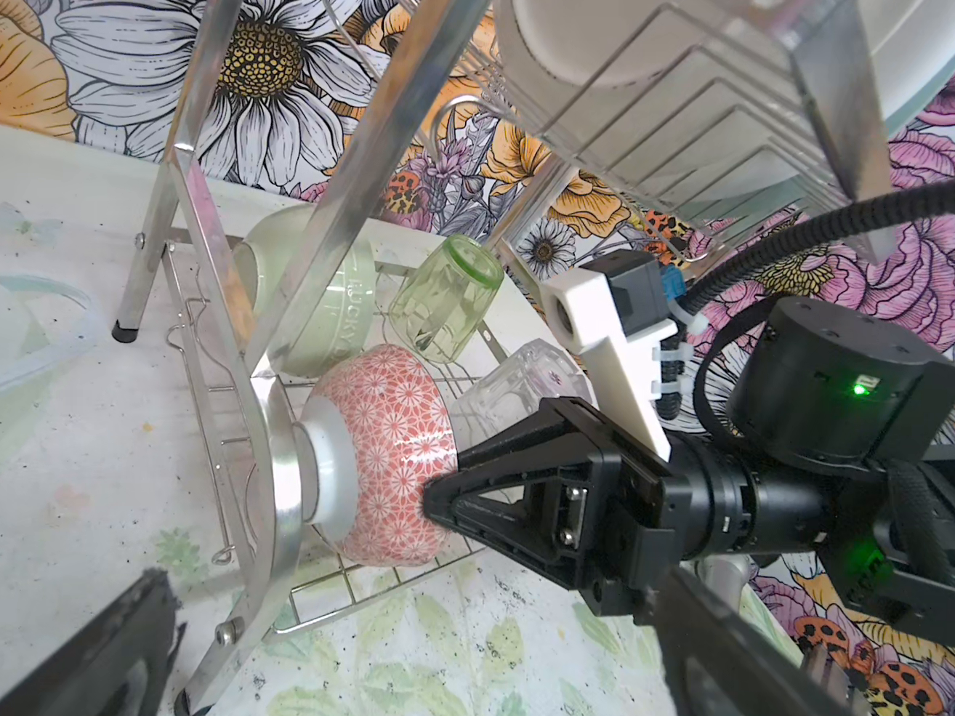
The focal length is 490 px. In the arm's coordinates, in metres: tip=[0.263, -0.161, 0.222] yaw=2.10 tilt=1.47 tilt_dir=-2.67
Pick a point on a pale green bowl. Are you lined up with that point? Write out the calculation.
Pale green bowl: at (337, 318)
Where the gripper would land if it went straight down: below the image
Gap right in the image ≈ -0.004 m
Gap up in the image ≈ 0.201 m
Image right, in the arm's axes = (cos(yaw), sin(yaw)) = (cos(2.10), sin(2.10)) = (-0.505, 0.863)
Image up, in the arm's axes = (-sin(yaw), cos(yaw)) = (-0.863, -0.505)
Move = gap right * image right + gap up * image up = -0.004 * (-0.505, 0.863) + 0.201 * (-0.863, -0.505) = (-0.171, -0.105) m
Target = tip + move = (0.263, -0.161) + (-0.171, -0.105) = (0.092, -0.266) m
Length of the move = sqrt((-0.171)^2 + (-0.105)^2) = 0.201 m
Lined up (within 0.02 m)? 0.201 >= 0.02, so no
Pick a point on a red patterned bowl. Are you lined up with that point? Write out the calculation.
Red patterned bowl: at (387, 445)
Where the gripper would land if it went straight down: below the image
Gap right in the image ≈ 0.030 m
Gap up in the image ≈ 0.113 m
Image right, in the arm's axes = (cos(yaw), sin(yaw)) = (cos(2.10), sin(2.10)) = (-0.505, 0.863)
Image up, in the arm's axes = (-sin(yaw), cos(yaw)) = (-0.863, -0.505)
Move = gap right * image right + gap up * image up = 0.030 * (-0.505, 0.863) + 0.113 * (-0.863, -0.505) = (-0.113, -0.031) m
Target = tip + move = (0.263, -0.161) + (-0.113, -0.031) = (0.150, -0.192) m
Length of the move = sqrt((-0.113)^2 + (-0.031)^2) = 0.117 m
Lined up (within 0.02 m)? 0.117 >= 0.02, so no
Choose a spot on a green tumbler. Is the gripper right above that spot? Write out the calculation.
Green tumbler: at (443, 302)
Where the gripper would land if it went straight down: below the image
Gap right in the image ≈ 0.090 m
Gap up in the image ≈ 0.319 m
Image right, in the arm's axes = (cos(yaw), sin(yaw)) = (cos(2.10), sin(2.10)) = (-0.505, 0.863)
Image up, in the arm's axes = (-sin(yaw), cos(yaw)) = (-0.863, -0.505)
Move = gap right * image right + gap up * image up = 0.090 * (-0.505, 0.863) + 0.319 * (-0.863, -0.505) = (-0.321, -0.083) m
Target = tip + move = (0.263, -0.161) + (-0.321, -0.083) = (-0.058, -0.244) m
Length of the move = sqrt((-0.321)^2 + (-0.083)^2) = 0.332 m
Lined up (within 0.02 m)? 0.332 >= 0.02, so no
